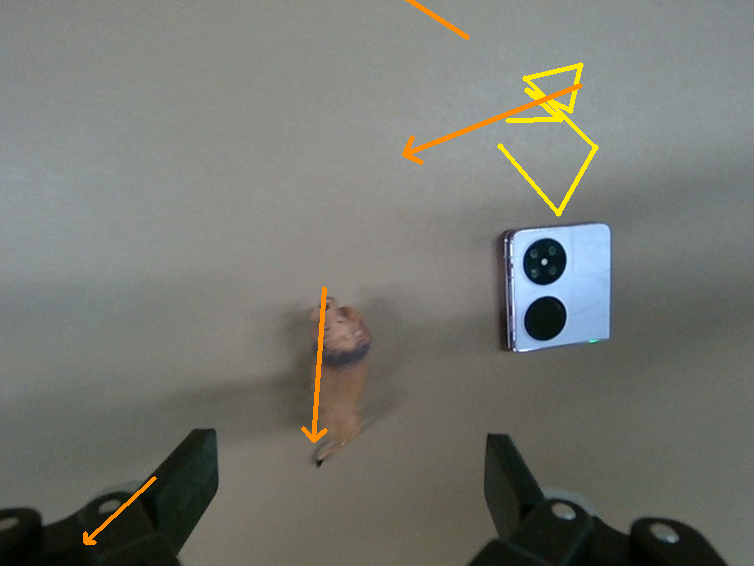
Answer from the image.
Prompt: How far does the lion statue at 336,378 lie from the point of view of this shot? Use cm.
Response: 26.0 cm

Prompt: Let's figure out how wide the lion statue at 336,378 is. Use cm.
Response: 3.2 cm

